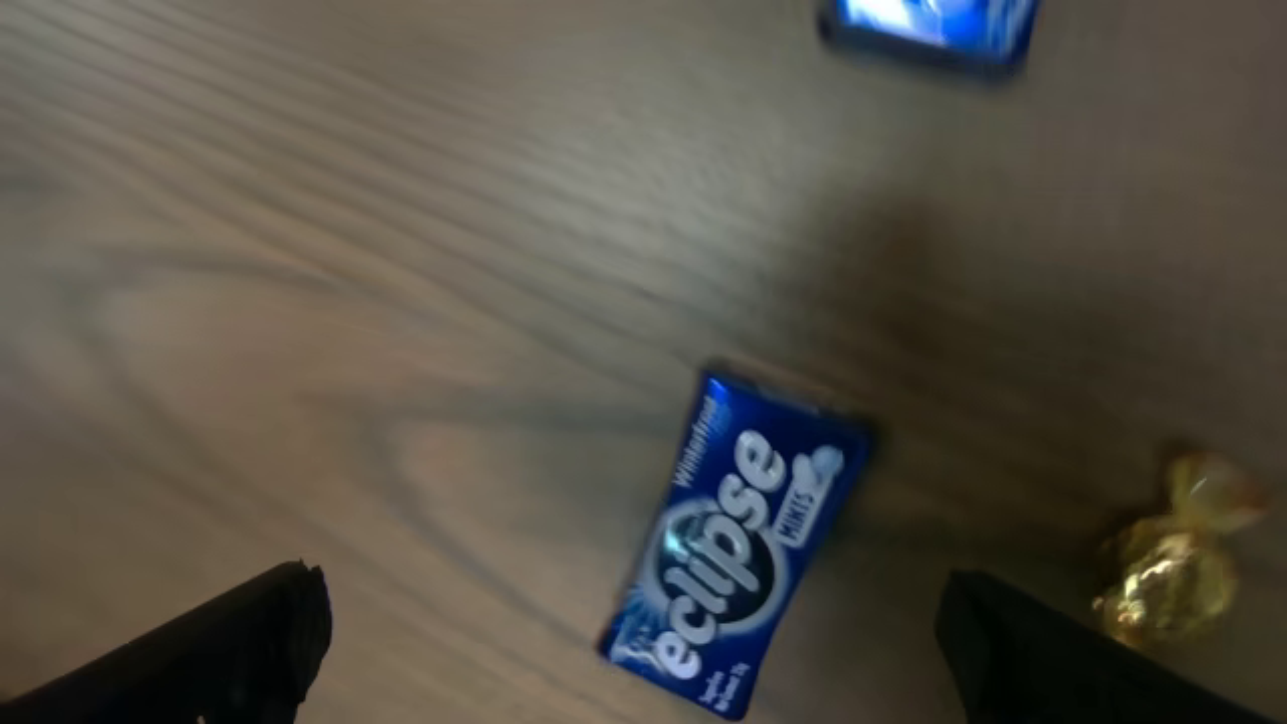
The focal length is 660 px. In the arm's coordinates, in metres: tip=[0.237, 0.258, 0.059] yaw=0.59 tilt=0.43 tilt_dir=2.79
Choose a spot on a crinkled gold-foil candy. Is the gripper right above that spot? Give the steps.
Crinkled gold-foil candy: pixel (1165, 554)
Going straight down, the gripper lands at: (696, 484)
Offset right in the image ≈ 0.096 m
Offset up in the image ≈ -0.010 m
Image right, in the arm's axes = (cos(yaw), sin(yaw)) = (cos(0.59), sin(0.59)) = (0.831, 0.556)
Image up, in the arm's axes = (-sin(yaw), cos(yaw)) = (-0.556, 0.831)
Move = offset right × image right + offset up × image up = 0.096 × (0.831, 0.556) + (-0.010) × (-0.556, 0.831) = (0.085, 0.045) m
Goal = tip + move = (0.237, 0.258) + (0.085, 0.045) = (0.322, 0.303) m
Distance to move = √(0.085² + 0.045²) = 0.096 m
Lined up (within 0.02 m)? 0.096 ≥ 0.02, so no
